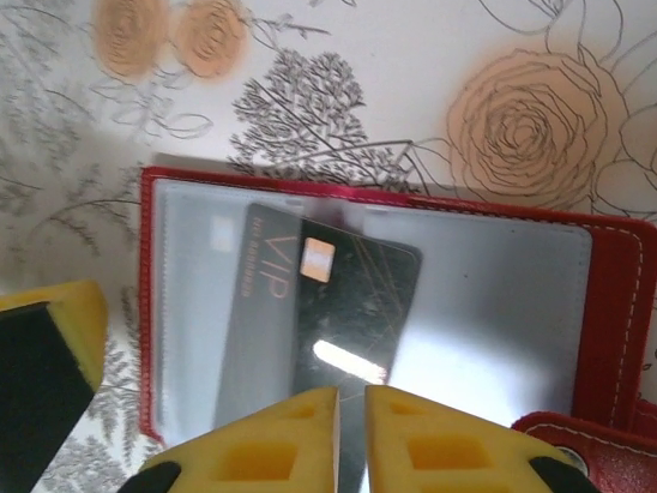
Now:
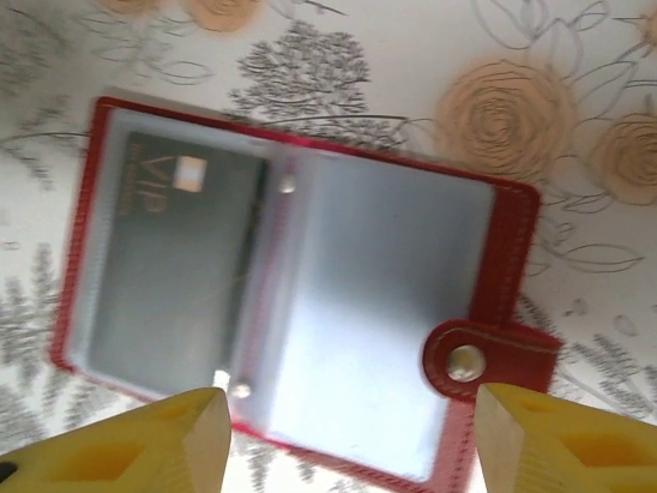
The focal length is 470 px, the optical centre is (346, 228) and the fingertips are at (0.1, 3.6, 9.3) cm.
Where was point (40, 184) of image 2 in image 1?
[90, 250]
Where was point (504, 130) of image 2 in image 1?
[530, 139]
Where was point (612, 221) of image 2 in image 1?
out of view
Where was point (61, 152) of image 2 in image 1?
[102, 219]
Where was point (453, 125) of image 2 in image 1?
[467, 141]
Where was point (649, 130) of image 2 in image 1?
out of view
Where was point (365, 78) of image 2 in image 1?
[360, 101]
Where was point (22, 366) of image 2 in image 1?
[102, 419]
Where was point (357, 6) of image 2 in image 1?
[340, 20]
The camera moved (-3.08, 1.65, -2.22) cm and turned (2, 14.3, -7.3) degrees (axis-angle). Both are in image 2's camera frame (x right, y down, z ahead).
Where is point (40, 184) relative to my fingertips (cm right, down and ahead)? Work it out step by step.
In image 1: (90, 250)
Lens distortion: small
Corrected for the turn = (90, 250) rotated by (-2, -14.3, 7.3) degrees = (-93, 225)
Parallax in x = -93 - 40 = -133 px
Pixels from centre = -93 - 346 = -439 px
Depth = (focal length × move right - pixels from centre × move ahead) / parallax = (470 × (-3.08) - (-439) × (-2.22)) / (-133) = (-1447.6 - 974.58) / (-133) = -2422.18 / (-133) = 18.2 cm
Right of the camera ≈ -12.0 cm
Down from the camera ≈ -1.8 cm
Offset = (right, down, depth) - fingertips = (-12.0, -1.8, 18.2) - (0.1, 3.6, 9.3) = (-12.1, -5.4, 8.9) cm
Between the fingers? no
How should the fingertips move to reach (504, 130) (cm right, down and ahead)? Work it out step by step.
In image 1: (530, 139)
Lens distortion: small
Corrected for the turn = (530, 139) rotated by (-2, -14.3, 7.3) degrees = (412, 176)
Parallax in x = 412 - 504 = -92 px
Pixels from centre = 412 - 346 = 66 px
Depth = (focal length × move right - pixels from centre × move ahead) / parallax = (470 × (-3.08) - 66 × (-2.22)) / (-92) = (-1447.6 - (-146.52)) / (-92) = -1301.08 / (-92) = 14.1 cm
Right of the camera = (x - centre x) × depth / focal length = (504 - 346) × 14.1 / 470 = 4.7 cm
Down from the camera = (y - centre y) × depth / focal length = (130 - 228) × 14.1 / 470 = -2.9 cm
Offset = (right, down, depth) - fingertips = (4.7, -2.9, 14.1) - (0.1, 3.6, 9.3) = (4.6, -6.5, 4.8) cm
Between the fingers? no
